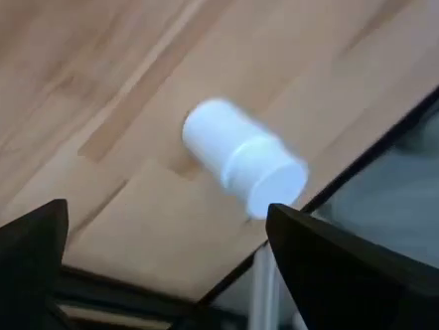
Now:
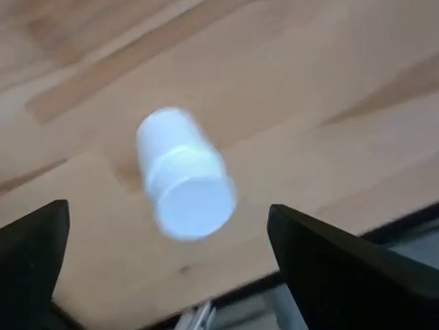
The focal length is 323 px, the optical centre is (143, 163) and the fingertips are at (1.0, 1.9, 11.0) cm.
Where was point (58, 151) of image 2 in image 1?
[118, 177]
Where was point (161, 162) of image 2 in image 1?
[232, 162]
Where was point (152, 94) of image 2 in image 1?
[185, 97]
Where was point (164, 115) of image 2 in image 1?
[204, 110]
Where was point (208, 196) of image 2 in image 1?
[287, 177]
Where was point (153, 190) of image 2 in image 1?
[232, 187]
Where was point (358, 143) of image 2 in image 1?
[370, 60]
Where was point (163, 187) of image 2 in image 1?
[248, 186]
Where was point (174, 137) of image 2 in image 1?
[230, 132]
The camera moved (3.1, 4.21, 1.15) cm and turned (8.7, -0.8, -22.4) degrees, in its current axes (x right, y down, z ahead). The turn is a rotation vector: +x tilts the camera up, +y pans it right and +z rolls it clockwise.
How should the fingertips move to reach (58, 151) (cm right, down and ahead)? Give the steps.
In image 1: (118, 177)
Lens distortion: small
Corrected for the turn = (118, 177) rotated by (-8.7, 0.8, 22.4) degrees = (109, 216)
Disparity in y = 216 - 151 = 65 px
Pixels from centre = 216 - 163 = 53 px
Depth = (focal length × move down - pixels from centre × move ahead) / disparity = (323 × 4.21 - 53 × 1.15) / 65 = (1359.83 - 60.95) / 65 = 1298.88 / 65 = 20.0 cm
Right of the camera = (x - centre x) × depth / focal length = (58 - 143) × 20.0 / 323 = -5.3 cm
Down from the camera = (y - centre y) × depth / focal length = (151 - 163) × 20.0 / 323 = -0.7 cm
Offset = (right, down, depth) - fingertips = (-5.3, -0.7, 20.0) - (1.0, 1.9, 11.0) = (-6.3, -2.6, 9.0) cm
Between the fingers? no
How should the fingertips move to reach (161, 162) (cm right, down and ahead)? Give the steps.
In image 1: (232, 162)
Lens distortion: small
Corrected for the turn = (232, 162) rotated by (-8.7, 0.8, 22.4) degrees = (222, 246)
Disparity in y = 246 - 162 = 84 px
Pixels from centre = 246 - 163 = 83 px
Depth = (focal length × move down - pixels from centre × move ahead) / disparity = (323 × 4.21 - 83 × 1.15) / 84 = (1359.83 - 95.45) / 84 = 1264.38 / 84 = 15.1 cm
Right of the camera = (x - centre x) × depth / focal length = (161 - 143) × 15.1 / 323 = 0.8 cm
Down from the camera = (y - centre y) × depth / focal length = (162 - 163) × 15.1 / 323 = 0.0 cm
Offset = (right, down, depth) - fingertips = (0.8, 0.0, 15.1) - (1.0, 1.9, 11.0) = (-0.2, -1.9, 4.1) cm
Between the fingers? no
